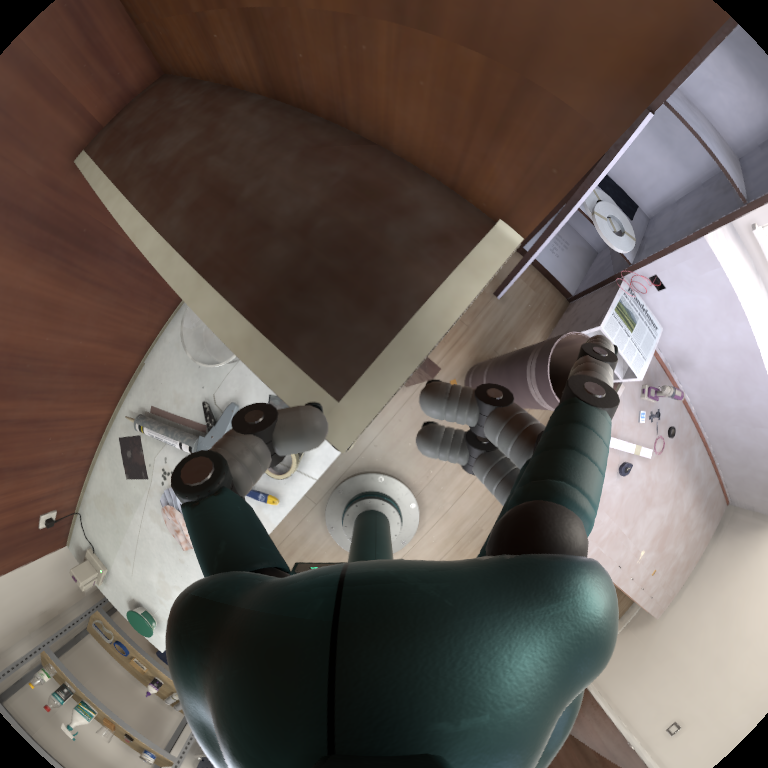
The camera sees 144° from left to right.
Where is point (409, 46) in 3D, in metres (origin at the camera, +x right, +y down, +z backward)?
(0.015, -0.198, -0.099)

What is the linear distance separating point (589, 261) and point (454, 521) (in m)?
1.754

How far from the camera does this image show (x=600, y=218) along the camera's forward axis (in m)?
0.932

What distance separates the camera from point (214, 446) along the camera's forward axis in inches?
4.02

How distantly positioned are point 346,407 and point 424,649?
0.179 m

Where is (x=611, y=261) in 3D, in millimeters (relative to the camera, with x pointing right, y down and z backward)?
(1217, -655, -1220)

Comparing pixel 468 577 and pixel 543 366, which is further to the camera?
pixel 543 366

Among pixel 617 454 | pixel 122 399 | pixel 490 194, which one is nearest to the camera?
pixel 490 194

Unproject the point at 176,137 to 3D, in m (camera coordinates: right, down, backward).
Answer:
(-0.235, -0.279, -0.206)

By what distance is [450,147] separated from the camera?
16.6cm

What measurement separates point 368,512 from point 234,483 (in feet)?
4.374

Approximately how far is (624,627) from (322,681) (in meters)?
3.143

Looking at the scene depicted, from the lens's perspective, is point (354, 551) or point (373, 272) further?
point (354, 551)

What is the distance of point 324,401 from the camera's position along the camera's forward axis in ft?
0.651

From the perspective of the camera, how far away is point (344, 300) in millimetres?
202

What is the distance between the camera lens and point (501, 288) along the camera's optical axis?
4.807ft

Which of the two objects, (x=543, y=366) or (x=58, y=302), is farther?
(x=543, y=366)

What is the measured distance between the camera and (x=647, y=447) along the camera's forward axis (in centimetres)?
117.6

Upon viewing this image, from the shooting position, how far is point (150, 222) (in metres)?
0.201

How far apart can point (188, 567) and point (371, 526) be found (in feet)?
2.369

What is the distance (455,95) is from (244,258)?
186mm

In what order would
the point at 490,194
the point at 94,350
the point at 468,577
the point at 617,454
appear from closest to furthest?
the point at 468,577 < the point at 490,194 < the point at 94,350 < the point at 617,454

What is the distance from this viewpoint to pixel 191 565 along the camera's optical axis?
27.92 inches
